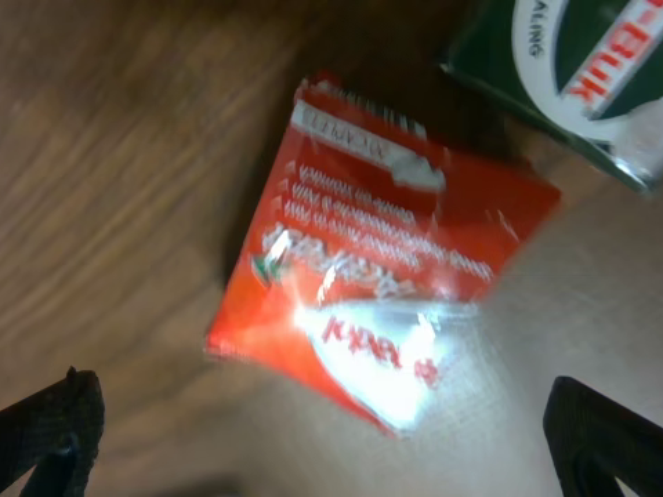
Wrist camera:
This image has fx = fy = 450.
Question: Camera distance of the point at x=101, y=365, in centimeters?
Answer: It's about 18.2 cm away.

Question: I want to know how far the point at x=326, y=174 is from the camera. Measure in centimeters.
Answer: 10.9 cm, roughly.

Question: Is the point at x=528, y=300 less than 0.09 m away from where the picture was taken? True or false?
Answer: false

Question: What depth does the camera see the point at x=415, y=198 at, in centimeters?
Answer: Approximately 10.8 cm.

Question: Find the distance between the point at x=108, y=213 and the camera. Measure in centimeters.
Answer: Depth: 15.7 cm.

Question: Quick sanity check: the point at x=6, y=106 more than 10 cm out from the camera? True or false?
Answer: true

